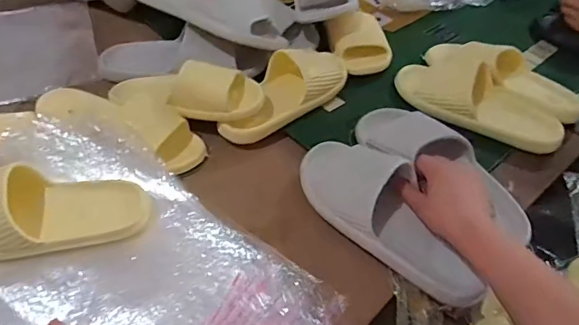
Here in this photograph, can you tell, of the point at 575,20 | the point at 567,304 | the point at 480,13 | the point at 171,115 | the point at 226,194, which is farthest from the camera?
the point at 480,13

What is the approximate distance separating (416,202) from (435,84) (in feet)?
0.922

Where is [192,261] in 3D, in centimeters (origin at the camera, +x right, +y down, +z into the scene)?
(-10.9, 11.1, 51.1)

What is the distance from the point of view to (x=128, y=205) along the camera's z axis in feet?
1.829

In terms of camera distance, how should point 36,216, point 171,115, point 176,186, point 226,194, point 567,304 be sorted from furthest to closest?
point 226,194, point 171,115, point 176,186, point 36,216, point 567,304

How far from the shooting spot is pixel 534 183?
2.154 ft

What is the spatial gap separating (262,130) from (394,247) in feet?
0.863

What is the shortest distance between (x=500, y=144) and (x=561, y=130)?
90mm

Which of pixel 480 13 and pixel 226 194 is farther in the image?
pixel 480 13

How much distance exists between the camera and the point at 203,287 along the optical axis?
49.0cm

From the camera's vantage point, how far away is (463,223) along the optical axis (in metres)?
0.493

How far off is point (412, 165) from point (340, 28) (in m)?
0.347

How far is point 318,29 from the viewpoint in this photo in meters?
0.831

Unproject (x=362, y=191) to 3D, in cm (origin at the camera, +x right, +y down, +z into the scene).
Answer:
(8.9, 3.5, 55.1)

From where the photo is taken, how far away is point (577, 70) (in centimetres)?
88.2

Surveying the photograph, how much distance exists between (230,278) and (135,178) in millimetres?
200

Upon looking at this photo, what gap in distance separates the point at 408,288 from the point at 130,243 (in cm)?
32.7

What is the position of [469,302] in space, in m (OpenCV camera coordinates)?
(0.200, 0.156, 0.506)

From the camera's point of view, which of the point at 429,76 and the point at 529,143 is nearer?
the point at 529,143

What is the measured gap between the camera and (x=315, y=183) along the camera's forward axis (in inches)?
23.00

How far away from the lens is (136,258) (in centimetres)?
51.9

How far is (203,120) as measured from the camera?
0.671m

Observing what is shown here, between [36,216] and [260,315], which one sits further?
[36,216]
